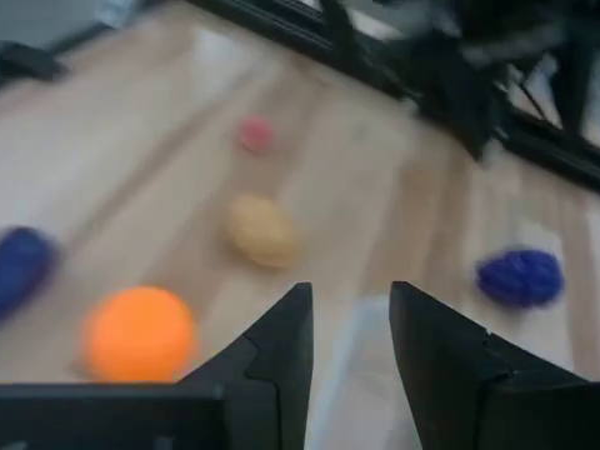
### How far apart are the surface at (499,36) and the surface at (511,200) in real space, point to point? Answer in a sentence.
The distance is about 7.8 inches.

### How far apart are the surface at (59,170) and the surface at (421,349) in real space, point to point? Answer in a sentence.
The distance is about 11.8 inches.

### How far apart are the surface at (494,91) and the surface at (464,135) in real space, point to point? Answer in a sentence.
The distance is about 1.5 inches.

